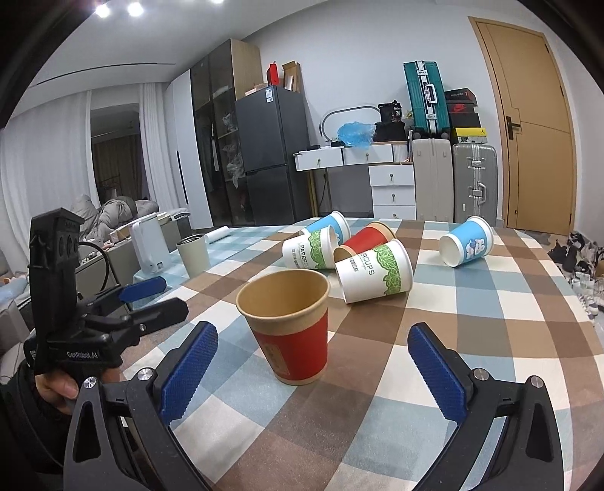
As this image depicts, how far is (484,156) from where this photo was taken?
123.2cm

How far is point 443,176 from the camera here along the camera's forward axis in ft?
4.925

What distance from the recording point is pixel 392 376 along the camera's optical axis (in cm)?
18.8

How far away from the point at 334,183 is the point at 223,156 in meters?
1.472

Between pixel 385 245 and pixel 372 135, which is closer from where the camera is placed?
pixel 385 245

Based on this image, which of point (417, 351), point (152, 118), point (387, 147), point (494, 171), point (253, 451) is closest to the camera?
point (417, 351)

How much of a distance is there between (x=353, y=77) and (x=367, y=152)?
87.6 centimetres

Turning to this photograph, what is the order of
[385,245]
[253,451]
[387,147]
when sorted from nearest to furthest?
[253,451]
[385,245]
[387,147]

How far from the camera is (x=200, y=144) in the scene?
2.590 meters

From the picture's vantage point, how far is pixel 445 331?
8.79 inches

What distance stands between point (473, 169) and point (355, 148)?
996 millimetres

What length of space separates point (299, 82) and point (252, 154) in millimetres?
984

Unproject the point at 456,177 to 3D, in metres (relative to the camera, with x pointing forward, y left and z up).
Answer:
(1.443, -1.110, 0.638)

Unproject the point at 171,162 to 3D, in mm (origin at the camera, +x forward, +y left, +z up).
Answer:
(2884, 2194, 1536)

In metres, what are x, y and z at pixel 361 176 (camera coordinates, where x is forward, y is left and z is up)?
(2.088, -0.469, 0.804)

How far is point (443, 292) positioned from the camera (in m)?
0.293

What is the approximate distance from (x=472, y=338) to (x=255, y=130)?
2384 millimetres

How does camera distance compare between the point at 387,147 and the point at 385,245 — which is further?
the point at 387,147

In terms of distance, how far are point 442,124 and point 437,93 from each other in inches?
10.55

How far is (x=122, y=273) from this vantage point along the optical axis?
874 millimetres

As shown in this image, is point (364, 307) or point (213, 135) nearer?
point (364, 307)

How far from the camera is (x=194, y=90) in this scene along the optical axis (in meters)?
2.240

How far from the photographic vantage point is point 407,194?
67.96 inches
